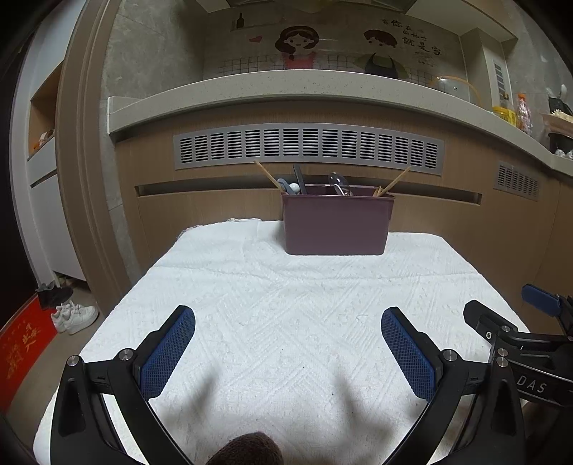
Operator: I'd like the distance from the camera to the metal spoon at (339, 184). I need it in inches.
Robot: I'd estimate 14.4in.
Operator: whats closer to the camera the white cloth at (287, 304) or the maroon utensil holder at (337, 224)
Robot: The white cloth is nearer.
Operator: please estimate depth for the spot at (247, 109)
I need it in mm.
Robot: The camera is 366mm from the spot at (247, 109).
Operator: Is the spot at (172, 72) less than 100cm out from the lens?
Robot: yes
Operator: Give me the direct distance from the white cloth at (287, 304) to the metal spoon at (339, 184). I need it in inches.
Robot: approx 8.8in
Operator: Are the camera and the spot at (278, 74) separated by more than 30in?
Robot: no
